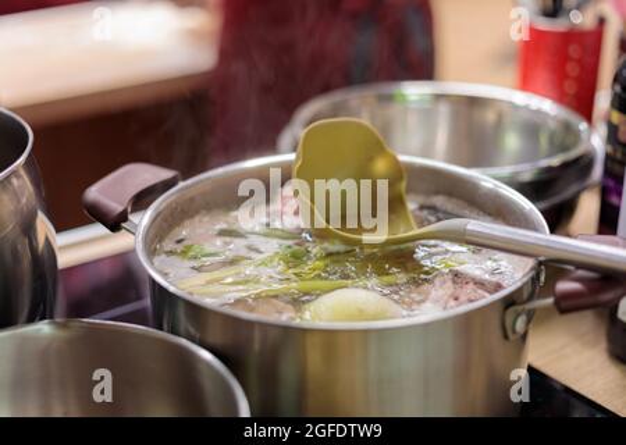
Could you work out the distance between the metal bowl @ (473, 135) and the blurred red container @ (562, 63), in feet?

Measured point to point, the metal bowl @ (473, 135) and the blurred red container @ (562, 63) are 0.3 feet apart.

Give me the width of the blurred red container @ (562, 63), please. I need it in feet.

The breadth of the blurred red container @ (562, 63) is about 0.3 feet.

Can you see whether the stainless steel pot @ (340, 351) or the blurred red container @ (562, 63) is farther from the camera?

When the stainless steel pot @ (340, 351) and the blurred red container @ (562, 63) are compared by camera distance, the farther is the blurred red container.

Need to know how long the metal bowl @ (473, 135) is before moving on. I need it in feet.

The length of the metal bowl @ (473, 135) is about 0.9 feet.

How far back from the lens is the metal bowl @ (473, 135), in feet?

The photo places the metal bowl @ (473, 135) at a depth of 4.0 feet.

